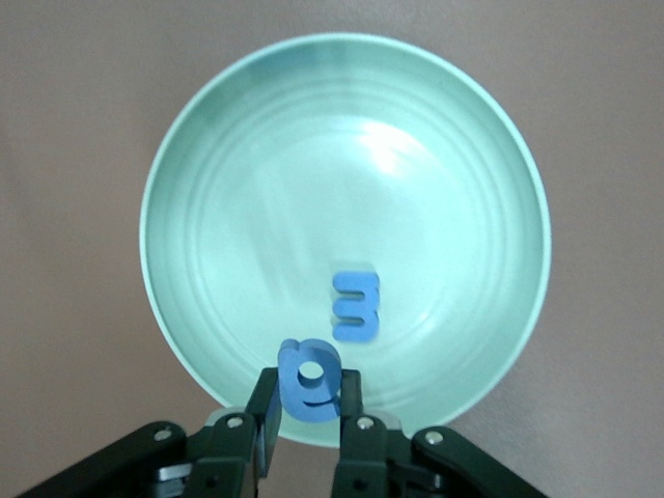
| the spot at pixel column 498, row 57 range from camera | 7.7 inches |
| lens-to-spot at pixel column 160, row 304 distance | 8.3 inches |
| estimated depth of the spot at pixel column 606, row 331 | 8.0 inches |
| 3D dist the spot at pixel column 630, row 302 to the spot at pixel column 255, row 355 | 7.8 inches |
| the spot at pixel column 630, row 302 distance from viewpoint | 7.9 inches |
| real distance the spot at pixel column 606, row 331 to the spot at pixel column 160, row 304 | 9.1 inches |
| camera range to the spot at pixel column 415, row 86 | 7.5 inches |
